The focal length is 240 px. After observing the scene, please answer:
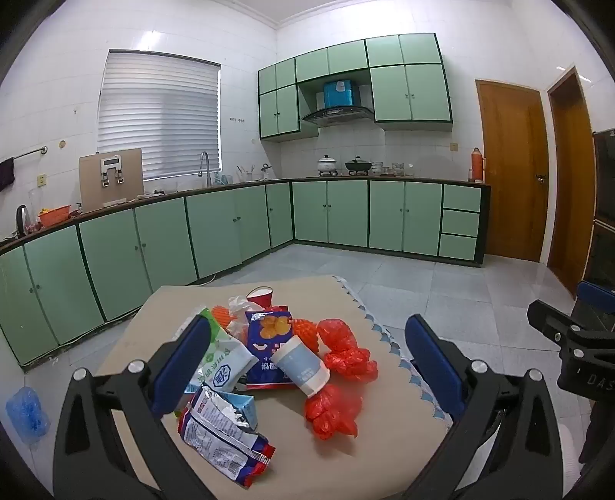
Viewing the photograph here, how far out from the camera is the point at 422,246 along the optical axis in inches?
83.05

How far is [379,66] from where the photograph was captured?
1811mm

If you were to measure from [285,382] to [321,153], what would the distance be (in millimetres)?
3070

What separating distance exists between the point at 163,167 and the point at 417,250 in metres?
2.60

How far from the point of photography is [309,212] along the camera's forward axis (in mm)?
2687

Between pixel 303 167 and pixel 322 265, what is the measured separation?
5.395ft

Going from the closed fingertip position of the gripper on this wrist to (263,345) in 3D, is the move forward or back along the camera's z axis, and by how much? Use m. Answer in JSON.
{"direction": "forward", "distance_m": 0.199}

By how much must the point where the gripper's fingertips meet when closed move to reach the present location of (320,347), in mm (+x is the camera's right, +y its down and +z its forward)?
(19, 135, 268)

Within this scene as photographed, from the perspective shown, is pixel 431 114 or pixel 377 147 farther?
pixel 377 147

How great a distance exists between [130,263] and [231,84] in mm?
2399

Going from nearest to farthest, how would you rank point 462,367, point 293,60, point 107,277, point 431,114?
point 462,367 → point 107,277 → point 431,114 → point 293,60

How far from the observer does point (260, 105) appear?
2.72m

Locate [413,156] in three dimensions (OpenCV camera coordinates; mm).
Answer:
(1190, -1097, 2372)

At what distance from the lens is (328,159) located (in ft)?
8.60

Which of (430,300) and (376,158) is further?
(376,158)

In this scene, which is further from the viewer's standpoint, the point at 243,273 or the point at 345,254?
the point at 345,254

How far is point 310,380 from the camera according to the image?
263 millimetres

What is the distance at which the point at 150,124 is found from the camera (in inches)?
63.56

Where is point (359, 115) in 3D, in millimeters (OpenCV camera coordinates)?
(549, -1525, 2286)

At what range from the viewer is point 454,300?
4.548 ft

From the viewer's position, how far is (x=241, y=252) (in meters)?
2.19

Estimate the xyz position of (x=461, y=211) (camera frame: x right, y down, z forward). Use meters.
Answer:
(1.369, -0.365, 1.808)

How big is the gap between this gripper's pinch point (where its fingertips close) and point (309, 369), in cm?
18.4

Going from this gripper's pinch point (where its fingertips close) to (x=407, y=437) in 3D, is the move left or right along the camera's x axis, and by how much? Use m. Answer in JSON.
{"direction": "right", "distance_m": 0.119}

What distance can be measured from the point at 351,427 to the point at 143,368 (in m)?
0.23

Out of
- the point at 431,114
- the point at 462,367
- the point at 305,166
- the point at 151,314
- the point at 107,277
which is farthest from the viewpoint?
the point at 305,166

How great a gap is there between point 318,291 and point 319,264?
5.341ft
